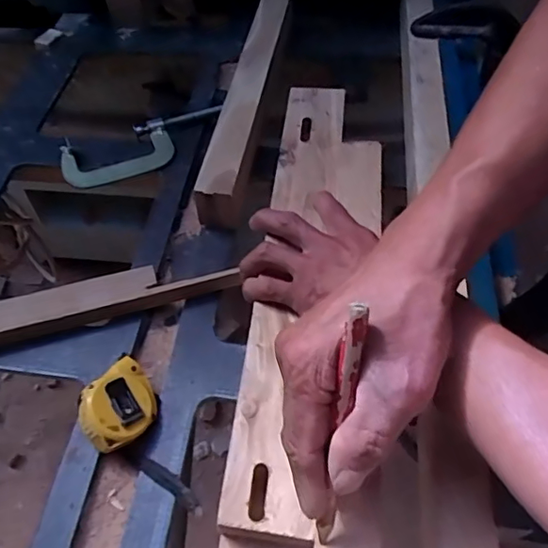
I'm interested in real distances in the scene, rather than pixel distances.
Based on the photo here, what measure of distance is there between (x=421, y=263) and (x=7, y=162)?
50.9 cm

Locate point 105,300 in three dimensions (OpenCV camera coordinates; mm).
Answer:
(-148, 24, 464)

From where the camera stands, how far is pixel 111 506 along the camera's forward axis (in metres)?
0.40

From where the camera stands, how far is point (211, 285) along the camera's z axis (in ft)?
1.58

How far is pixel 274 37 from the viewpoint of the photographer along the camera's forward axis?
0.65 m

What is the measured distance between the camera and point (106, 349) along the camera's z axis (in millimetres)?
464

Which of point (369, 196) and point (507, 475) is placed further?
point (369, 196)

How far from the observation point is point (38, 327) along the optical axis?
1.494 ft

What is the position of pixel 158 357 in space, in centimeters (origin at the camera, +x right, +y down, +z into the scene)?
(-10.1, 7.3, 46.8)

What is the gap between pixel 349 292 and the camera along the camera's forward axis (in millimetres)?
286

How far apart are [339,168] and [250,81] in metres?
0.17

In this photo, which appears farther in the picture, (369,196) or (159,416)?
(369,196)

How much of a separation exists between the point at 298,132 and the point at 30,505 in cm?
105.6

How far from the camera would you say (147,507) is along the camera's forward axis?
38.9 centimetres

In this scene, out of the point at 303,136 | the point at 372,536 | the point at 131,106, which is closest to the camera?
the point at 372,536

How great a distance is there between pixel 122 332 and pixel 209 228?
13.6cm

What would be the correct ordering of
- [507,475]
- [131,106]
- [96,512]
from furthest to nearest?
[131,106]
[96,512]
[507,475]

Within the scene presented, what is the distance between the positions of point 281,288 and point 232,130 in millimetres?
215

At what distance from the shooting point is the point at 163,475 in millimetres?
393

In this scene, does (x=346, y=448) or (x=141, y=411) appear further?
(x=141, y=411)

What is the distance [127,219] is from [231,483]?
108.4 cm

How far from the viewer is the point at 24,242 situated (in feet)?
2.58

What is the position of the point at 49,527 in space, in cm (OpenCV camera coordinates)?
(-16.0, 18.0, 38.2)
